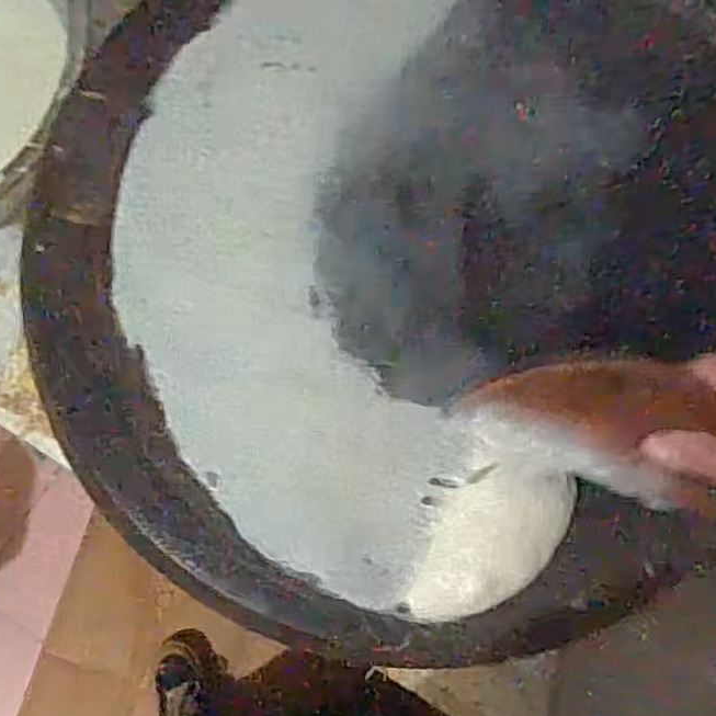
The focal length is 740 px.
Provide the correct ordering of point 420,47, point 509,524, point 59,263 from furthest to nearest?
point 420,47 → point 59,263 → point 509,524

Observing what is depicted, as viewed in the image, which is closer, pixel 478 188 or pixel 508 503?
pixel 508 503

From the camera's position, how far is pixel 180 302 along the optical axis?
51.1 centimetres

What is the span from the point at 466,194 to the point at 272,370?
17.8cm

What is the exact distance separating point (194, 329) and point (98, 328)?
67 mm

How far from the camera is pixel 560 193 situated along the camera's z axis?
20.91 inches

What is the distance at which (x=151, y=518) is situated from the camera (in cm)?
48.2

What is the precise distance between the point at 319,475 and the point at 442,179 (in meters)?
0.220

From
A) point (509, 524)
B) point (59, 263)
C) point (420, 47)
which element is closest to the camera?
point (509, 524)

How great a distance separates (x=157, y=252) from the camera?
520 mm

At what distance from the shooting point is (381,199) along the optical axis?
542 mm

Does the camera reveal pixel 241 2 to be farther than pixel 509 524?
Yes

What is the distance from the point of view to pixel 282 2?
0.572 metres

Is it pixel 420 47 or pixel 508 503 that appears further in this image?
pixel 420 47

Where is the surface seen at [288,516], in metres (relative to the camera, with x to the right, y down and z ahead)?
(-0.047, 0.109, 0.487)

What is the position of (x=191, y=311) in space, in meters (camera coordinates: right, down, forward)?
(-0.115, -0.028, 0.509)

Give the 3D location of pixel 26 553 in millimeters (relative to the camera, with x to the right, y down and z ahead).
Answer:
(-615, 361, 1284)

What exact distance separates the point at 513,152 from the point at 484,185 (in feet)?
0.099

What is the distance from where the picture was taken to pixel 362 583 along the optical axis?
47.5 centimetres

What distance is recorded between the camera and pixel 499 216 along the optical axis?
0.533 meters

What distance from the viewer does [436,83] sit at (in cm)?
56.8

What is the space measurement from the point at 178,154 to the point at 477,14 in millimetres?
230

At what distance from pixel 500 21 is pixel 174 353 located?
1.059ft
